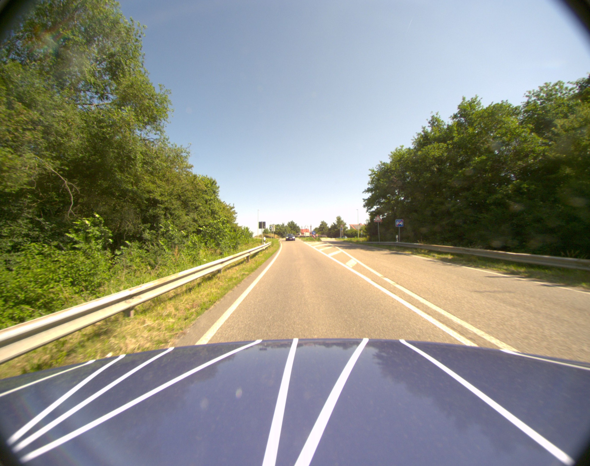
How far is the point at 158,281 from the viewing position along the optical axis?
27.4 feet

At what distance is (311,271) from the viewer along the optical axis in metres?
8.83

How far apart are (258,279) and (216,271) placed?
154cm

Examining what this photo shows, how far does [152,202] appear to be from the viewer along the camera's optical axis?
14.7 metres

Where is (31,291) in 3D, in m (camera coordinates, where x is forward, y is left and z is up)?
(4.73, 6.05, -1.29)

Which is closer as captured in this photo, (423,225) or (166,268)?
(166,268)

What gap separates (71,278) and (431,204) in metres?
22.9

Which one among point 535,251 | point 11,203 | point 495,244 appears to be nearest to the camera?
point 11,203

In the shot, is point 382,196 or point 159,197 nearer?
point 159,197

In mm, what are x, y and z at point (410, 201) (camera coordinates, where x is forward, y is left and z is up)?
(24704, -13663, 3963)

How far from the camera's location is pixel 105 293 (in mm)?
5986

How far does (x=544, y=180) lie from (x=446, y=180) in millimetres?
5512

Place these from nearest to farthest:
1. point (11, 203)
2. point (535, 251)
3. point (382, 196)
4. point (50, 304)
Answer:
point (50, 304) < point (11, 203) < point (535, 251) < point (382, 196)

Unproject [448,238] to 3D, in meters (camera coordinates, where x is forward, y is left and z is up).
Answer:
(16.15, -11.91, -0.28)

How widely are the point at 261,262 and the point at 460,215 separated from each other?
570 inches

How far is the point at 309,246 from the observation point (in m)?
23.4

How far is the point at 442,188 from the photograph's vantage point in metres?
17.4

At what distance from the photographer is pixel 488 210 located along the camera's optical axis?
14032mm

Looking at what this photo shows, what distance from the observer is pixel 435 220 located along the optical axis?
17.7 m

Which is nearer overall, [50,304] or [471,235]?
[50,304]

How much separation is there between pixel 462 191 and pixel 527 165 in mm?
4689

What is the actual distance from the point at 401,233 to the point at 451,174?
496 inches

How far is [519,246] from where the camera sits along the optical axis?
1136 centimetres
